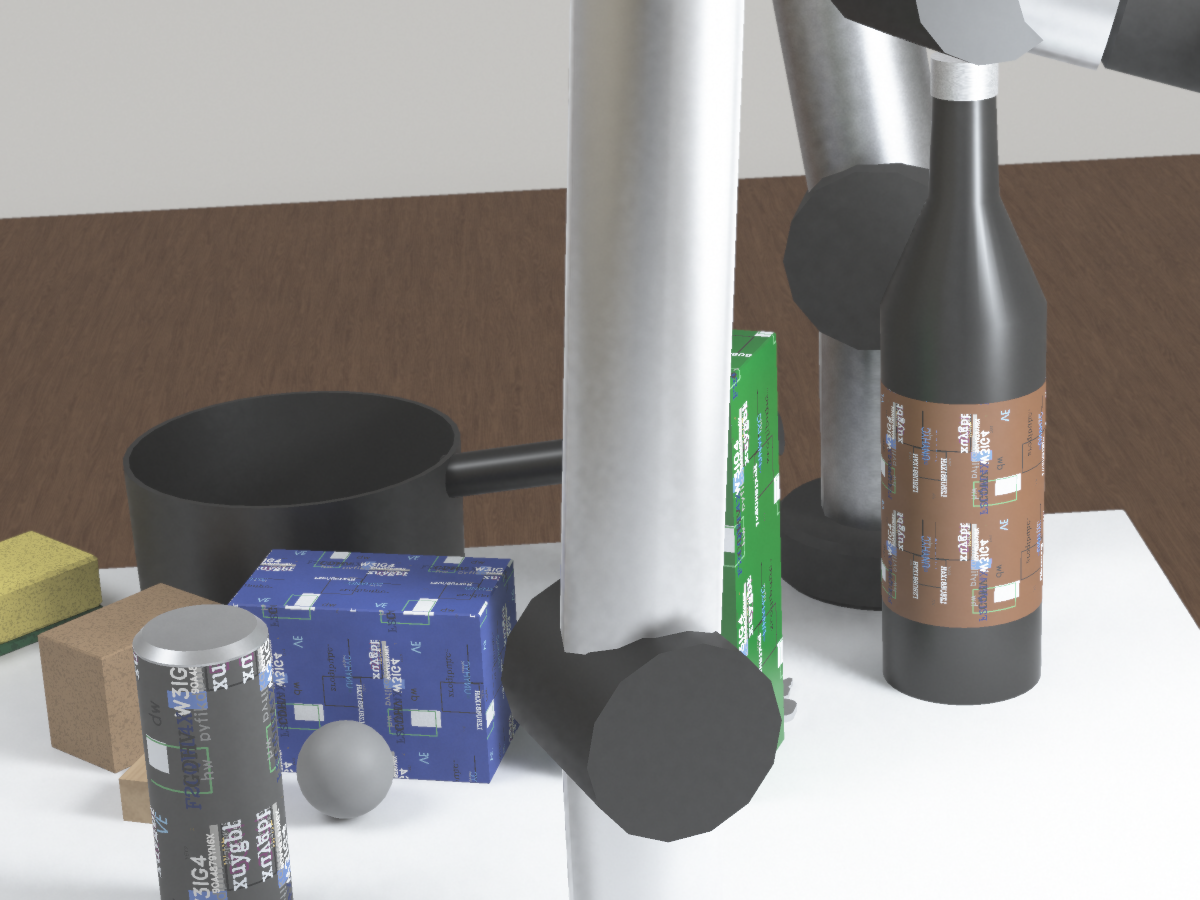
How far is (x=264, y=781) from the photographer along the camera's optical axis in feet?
3.50

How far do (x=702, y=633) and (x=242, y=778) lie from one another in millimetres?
222

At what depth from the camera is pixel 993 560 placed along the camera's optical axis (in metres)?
1.25

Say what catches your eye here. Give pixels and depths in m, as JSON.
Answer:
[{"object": "bottle", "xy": [962, 423], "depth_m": 1.222}, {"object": "ball", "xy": [345, 769], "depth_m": 1.167}]

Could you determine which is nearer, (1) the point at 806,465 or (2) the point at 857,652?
(2) the point at 857,652

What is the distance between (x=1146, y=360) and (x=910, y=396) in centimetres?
349.8

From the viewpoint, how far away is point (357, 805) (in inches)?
46.22

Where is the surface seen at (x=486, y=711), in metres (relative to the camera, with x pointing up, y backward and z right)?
(-0.116, -1.205, -0.051)

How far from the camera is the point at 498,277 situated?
526.3 centimetres

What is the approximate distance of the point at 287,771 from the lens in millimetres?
1234

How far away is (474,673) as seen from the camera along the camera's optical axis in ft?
3.93

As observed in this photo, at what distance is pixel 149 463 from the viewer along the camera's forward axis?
4.575ft

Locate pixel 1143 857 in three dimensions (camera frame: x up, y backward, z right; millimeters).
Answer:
(-170, -1129, 227)

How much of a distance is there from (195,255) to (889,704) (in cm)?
436.3

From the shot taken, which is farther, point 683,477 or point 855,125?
point 855,125

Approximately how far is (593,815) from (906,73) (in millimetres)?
494

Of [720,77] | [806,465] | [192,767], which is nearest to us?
[720,77]

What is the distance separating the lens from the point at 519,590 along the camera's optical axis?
1421 millimetres
